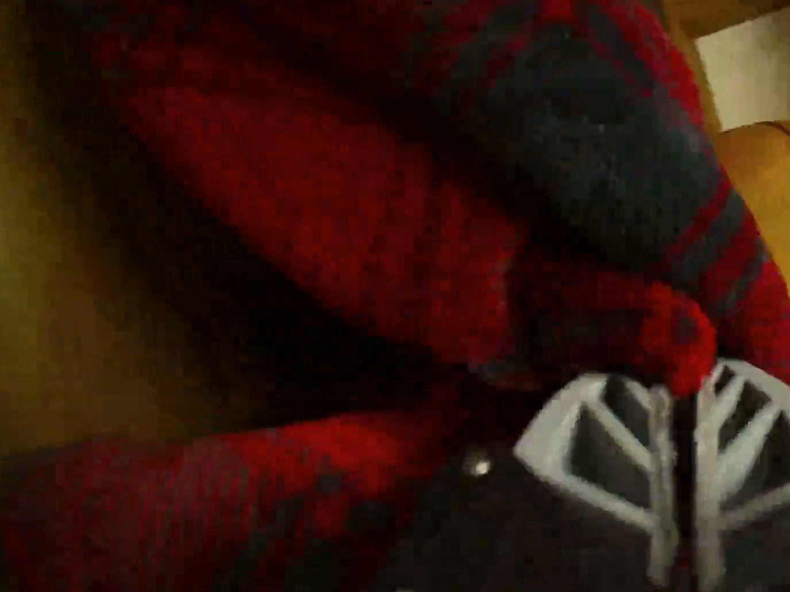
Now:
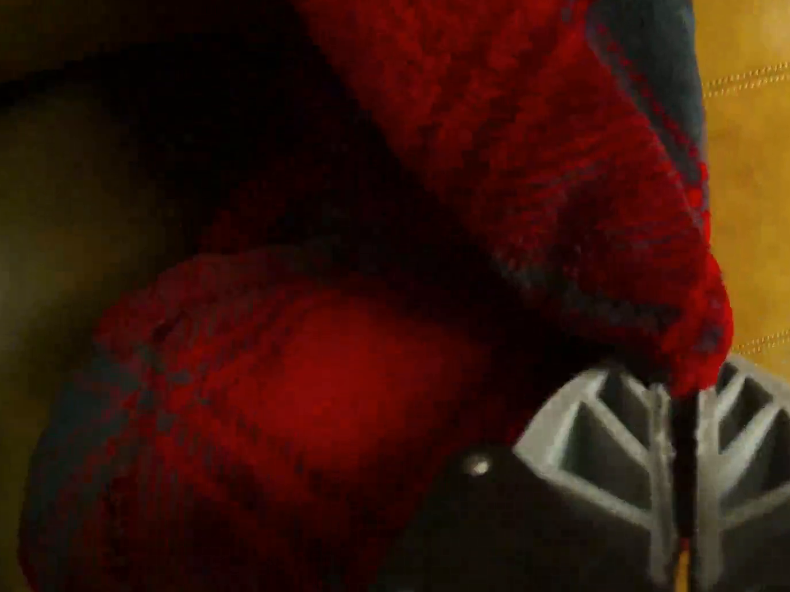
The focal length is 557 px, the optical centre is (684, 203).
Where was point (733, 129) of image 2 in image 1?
hidden
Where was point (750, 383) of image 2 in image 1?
on the gripper
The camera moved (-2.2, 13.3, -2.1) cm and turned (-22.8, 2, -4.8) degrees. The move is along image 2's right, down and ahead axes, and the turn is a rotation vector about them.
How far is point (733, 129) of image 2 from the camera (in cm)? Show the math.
In image 1: hidden, so can't triangulate
Depth by eye ≈ 53.2 cm
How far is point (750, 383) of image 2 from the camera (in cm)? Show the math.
In image 1: it moves with the camera, so can't triangulate
Depth by eye ≈ 10.6 cm
